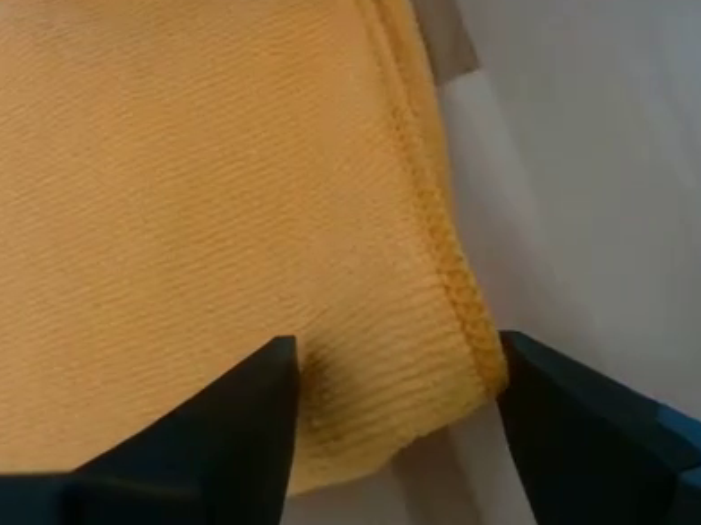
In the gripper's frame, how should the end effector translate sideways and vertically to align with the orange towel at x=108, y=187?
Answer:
left: 2.6 in / up: 0.9 in
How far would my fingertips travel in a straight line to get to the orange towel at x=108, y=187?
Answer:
3.3 in
